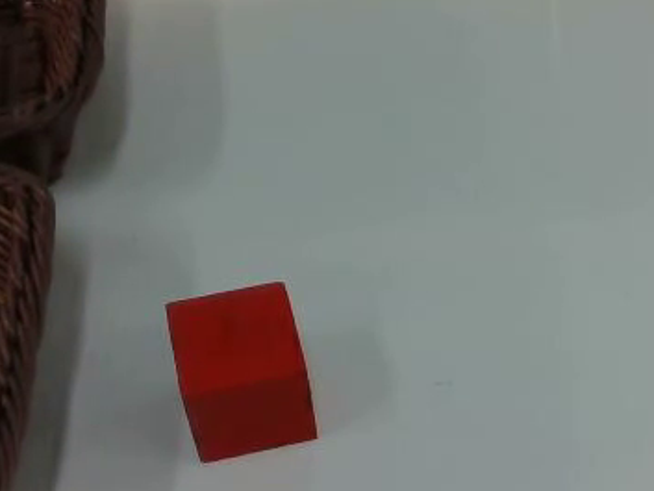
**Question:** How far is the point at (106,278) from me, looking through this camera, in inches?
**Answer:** 21.3 in.

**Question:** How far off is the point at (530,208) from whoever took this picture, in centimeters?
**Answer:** 55.5 cm.

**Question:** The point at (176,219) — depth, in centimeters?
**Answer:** 56.8 cm.

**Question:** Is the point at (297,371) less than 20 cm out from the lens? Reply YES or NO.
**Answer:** NO.

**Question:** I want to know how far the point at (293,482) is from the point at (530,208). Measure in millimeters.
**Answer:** 192 mm.

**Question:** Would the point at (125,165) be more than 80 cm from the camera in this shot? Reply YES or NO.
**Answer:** NO.

